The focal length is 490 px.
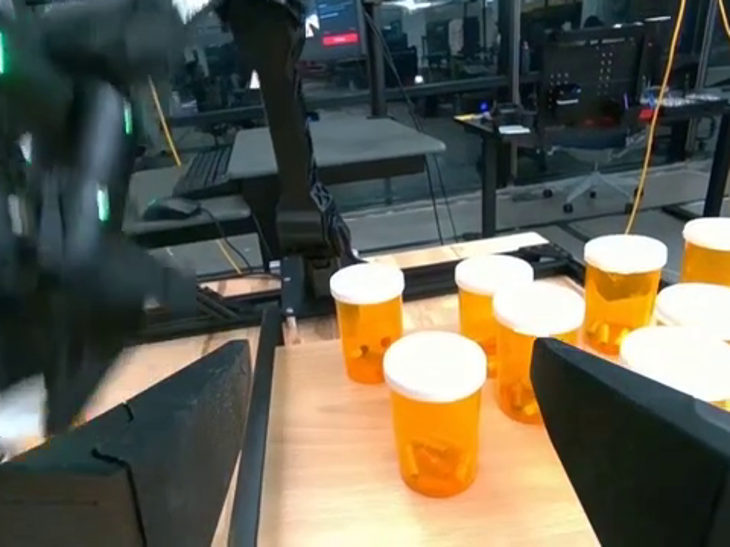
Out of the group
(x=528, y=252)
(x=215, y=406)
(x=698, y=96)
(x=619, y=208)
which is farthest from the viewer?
(x=619, y=208)

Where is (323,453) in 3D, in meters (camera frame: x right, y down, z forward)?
(-0.023, 0.097, 0.265)

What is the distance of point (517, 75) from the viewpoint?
348.2 centimetres

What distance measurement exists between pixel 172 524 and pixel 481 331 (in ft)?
0.83

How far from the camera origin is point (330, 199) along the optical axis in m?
0.66

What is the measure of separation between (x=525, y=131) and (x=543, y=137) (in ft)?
0.35

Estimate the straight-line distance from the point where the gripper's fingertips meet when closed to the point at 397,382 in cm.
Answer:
10.8

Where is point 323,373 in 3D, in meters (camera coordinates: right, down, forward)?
(-0.028, 0.066, 0.328)

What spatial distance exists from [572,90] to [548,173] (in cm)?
142.3

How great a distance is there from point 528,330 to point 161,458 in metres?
0.21

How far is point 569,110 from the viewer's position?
90.23 inches

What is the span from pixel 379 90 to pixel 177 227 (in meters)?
0.76

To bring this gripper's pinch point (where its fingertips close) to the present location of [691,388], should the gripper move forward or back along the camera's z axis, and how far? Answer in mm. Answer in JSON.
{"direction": "forward", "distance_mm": 84}

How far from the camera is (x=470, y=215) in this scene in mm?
3394

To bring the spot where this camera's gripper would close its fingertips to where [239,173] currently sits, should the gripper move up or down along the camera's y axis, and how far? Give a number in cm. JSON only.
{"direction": "up", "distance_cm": 23.1}

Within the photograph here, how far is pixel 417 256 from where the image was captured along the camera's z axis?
2.778 feet

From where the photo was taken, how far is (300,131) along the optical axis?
0.58m

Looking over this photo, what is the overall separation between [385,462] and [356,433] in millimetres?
27

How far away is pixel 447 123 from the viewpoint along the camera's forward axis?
3.50 meters

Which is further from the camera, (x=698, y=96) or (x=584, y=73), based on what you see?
(x=698, y=96)

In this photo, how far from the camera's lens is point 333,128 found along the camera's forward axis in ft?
4.80

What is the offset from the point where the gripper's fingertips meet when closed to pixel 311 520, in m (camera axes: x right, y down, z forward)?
(-0.033, 0.096, 0.119)

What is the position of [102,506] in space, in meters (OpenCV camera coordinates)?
(-0.029, 0.025, 0.053)

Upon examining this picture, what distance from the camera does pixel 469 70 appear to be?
3550 millimetres

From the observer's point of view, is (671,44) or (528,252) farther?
(671,44)

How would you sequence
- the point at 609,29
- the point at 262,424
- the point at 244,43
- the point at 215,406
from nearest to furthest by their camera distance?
the point at 215,406
the point at 262,424
the point at 244,43
the point at 609,29
